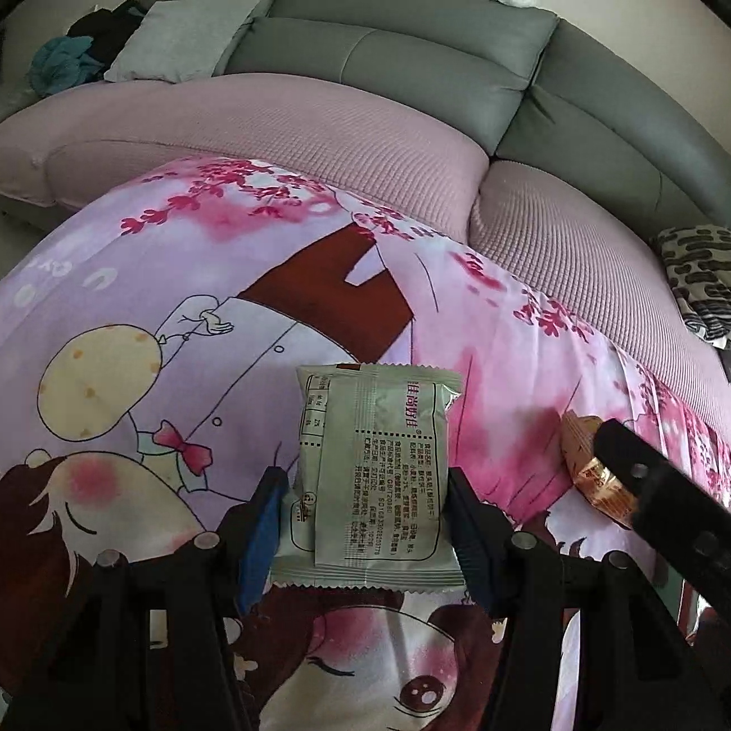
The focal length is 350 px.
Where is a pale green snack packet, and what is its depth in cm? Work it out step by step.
Position in the image: (377, 467)
Opposite edges: (299, 477), (447, 477)
Apparent size = 447 − 299 = 148 px
True size ≈ 4.7 cm
Depth = focal length × true size ÷ apparent size = 350 × 4.7 ÷ 148 = 11.1 cm
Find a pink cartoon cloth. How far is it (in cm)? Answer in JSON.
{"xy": [138, 315], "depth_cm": 14.5}
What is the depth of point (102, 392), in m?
0.121
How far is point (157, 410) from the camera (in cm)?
12.5
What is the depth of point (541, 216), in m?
0.383
